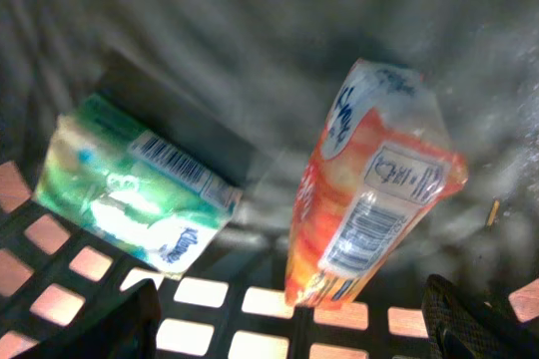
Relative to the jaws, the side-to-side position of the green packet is 7 centimeters left.
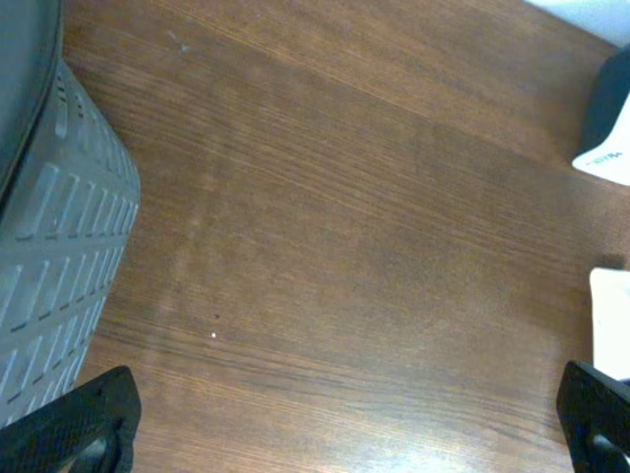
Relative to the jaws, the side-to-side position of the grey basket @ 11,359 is 13 centimeters left.
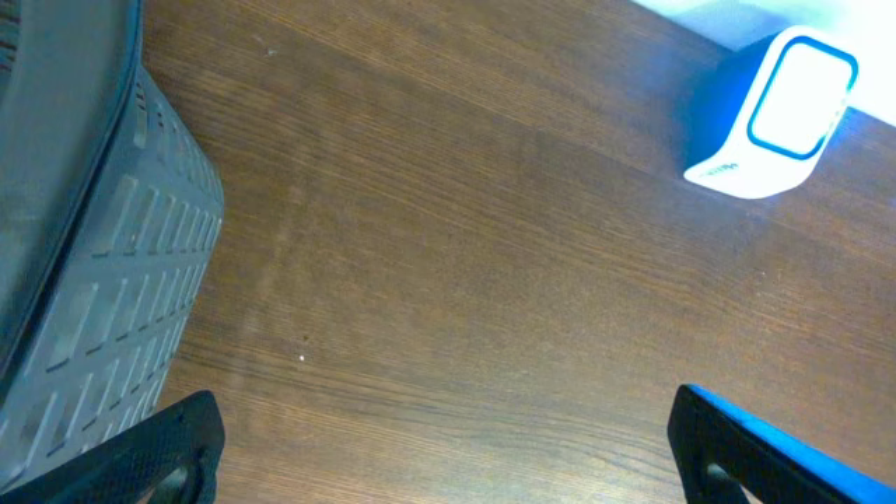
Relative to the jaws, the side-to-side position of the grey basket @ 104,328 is 13 centimeters left.
